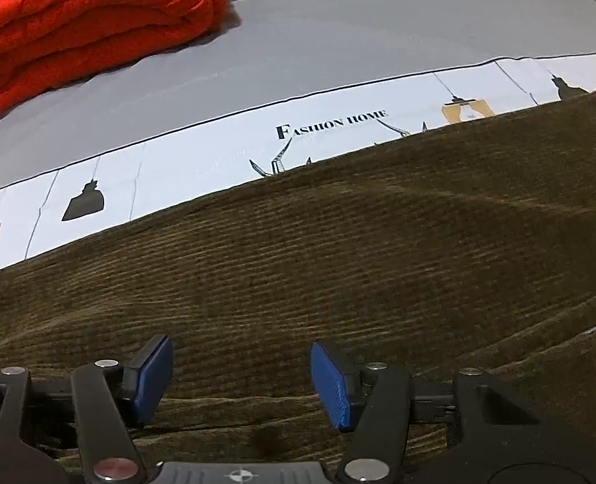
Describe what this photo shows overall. A gripper with two blue-padded fingers is held over a dark brown ribbed cloth that fills most of the view. Behind the cloth is the edge of a white mat printed with hanging lamps and the words "Fashion Home". A bundle of red fabric sits on a grey surface in the upper left.
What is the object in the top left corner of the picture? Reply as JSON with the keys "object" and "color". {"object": "folded cloth", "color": "red"}
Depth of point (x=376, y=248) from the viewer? 32.8 cm
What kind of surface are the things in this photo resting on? A grey surface with a printed white mat
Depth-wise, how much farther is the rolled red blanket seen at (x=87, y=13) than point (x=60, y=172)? 9.0 cm
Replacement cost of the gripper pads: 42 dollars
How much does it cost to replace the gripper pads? Replacing the gripper pads costs 42 dollars.
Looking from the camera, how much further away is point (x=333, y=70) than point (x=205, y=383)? 28.0 cm
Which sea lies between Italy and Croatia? The Adriatic Sea
